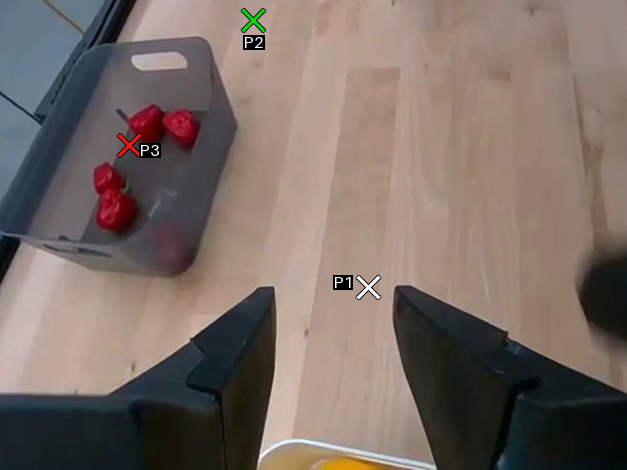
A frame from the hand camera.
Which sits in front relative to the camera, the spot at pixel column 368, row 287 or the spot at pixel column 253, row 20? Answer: the spot at pixel column 368, row 287
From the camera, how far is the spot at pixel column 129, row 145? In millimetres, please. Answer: 423 mm
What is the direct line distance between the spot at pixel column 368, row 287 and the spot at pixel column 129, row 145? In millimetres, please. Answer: 284 mm
